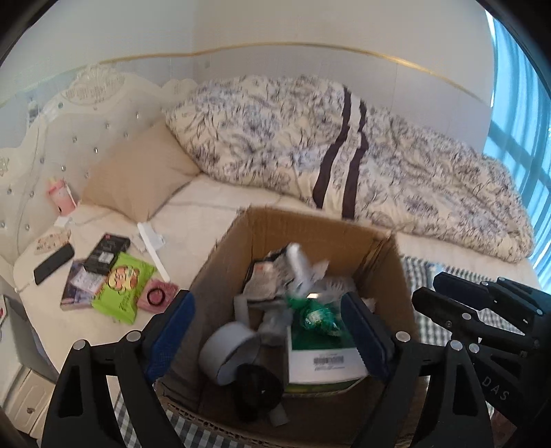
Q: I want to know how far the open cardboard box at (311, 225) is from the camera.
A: 11.4 inches
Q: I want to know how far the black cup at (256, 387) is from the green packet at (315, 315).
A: 4.2 inches
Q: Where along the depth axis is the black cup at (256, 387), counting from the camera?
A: 7.5 inches
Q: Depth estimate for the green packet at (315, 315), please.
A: 8.7 inches
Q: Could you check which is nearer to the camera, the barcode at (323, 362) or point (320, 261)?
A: the barcode at (323, 362)
